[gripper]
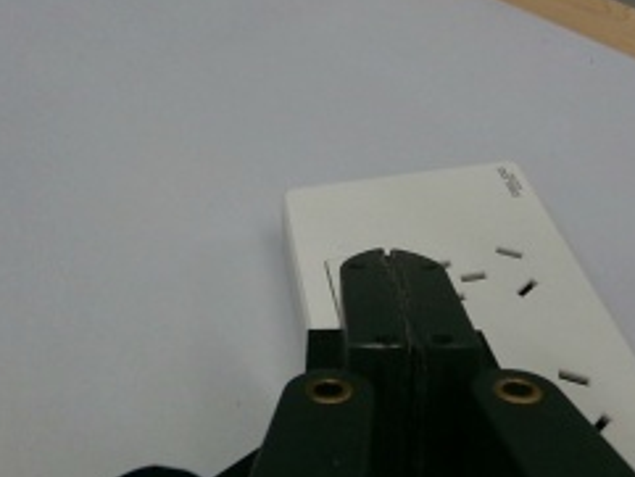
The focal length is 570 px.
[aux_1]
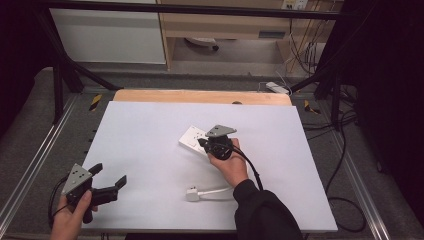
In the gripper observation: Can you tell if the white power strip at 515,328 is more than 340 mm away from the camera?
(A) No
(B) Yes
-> (A)
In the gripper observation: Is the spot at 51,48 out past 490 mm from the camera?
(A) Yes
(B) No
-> (B)
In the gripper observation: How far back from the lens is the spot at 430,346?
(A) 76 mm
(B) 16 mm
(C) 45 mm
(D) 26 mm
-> (A)
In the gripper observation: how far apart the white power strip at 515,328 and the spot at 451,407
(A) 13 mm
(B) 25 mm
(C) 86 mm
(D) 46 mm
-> (C)
